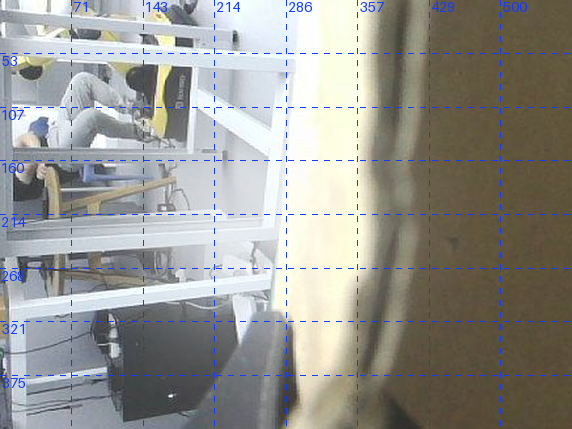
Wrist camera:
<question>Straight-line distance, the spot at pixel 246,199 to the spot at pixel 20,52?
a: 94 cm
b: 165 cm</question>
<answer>b</answer>
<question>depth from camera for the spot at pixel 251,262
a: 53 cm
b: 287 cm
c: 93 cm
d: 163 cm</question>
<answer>b</answer>
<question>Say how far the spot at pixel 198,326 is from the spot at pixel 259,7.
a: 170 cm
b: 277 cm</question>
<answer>a</answer>
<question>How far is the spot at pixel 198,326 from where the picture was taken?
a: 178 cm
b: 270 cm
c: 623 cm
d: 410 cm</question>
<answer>b</answer>
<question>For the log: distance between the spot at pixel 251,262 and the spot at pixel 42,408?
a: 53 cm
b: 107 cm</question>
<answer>b</answer>
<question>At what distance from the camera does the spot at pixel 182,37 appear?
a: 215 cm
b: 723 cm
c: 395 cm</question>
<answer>c</answer>
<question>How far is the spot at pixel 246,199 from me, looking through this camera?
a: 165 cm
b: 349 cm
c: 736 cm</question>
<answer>b</answer>
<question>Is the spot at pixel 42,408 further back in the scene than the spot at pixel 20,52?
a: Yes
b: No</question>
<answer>a</answer>
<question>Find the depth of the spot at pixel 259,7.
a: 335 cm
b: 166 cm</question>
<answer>a</answer>
